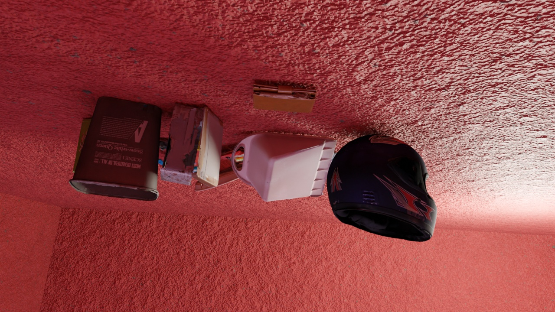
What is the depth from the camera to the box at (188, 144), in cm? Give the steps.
Edges: (188, 105), (188, 185)
Physical size across the line of sight ~ 19.7 cm
Apparent size = 185 - 105 = 80 px
Focal length ~ 400 px
Distance from the camera = focal length * physical size / apparent size = 400 * 19.7 / 80 = 98.5 cm
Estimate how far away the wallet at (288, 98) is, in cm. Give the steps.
Edges: (252, 96), (315, 100)
Physical size across the line of sight ~ 13.4 cm
Apparent size = sqrt((315 - 252)**2 + (100 - 96)**2) = 63 px
Distance from the camera = focal length * physical size / apparent size = 400 * 13.4 / 63 = 85.1 cm
